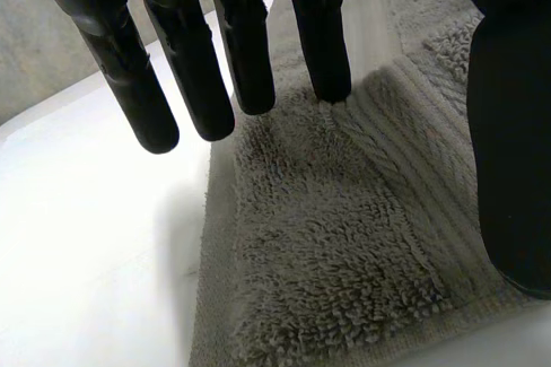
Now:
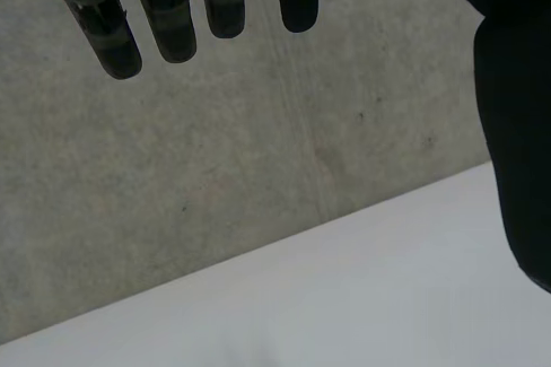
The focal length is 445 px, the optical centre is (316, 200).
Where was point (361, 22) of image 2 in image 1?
out of view
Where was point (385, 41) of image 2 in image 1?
out of view
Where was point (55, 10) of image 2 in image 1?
out of view
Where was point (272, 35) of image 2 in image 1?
out of view
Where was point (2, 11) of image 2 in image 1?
out of view
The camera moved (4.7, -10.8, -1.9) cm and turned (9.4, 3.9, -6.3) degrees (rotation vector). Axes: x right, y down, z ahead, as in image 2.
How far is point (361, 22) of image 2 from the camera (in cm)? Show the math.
Same point in image 1: out of view, so can't triangulate
Depth by eye ≈ 68.4 cm
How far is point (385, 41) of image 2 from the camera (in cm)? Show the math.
Same point in image 1: out of view, so can't triangulate
Depth by eye ≈ 70.3 cm
